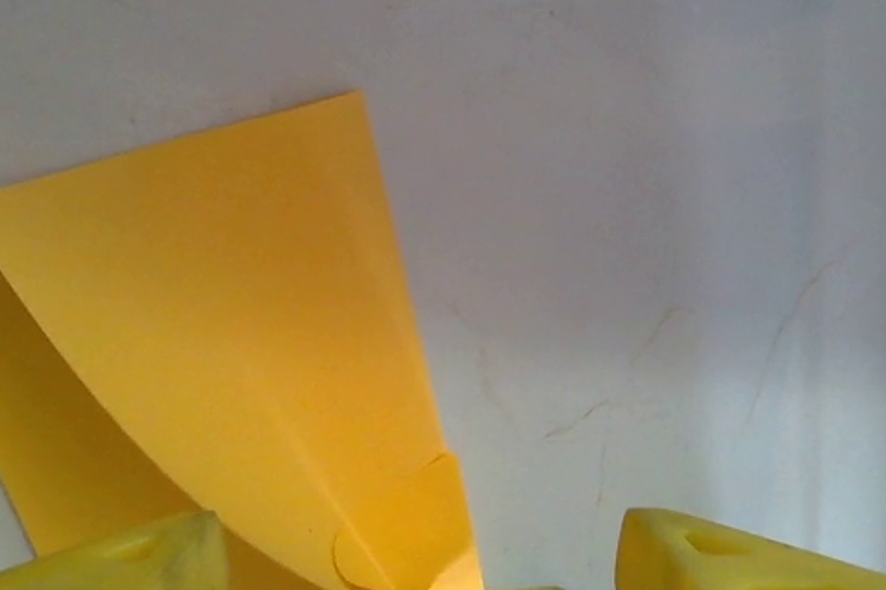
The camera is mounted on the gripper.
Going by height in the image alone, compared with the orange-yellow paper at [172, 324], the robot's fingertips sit lower.
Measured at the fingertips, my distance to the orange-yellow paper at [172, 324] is 74 mm.
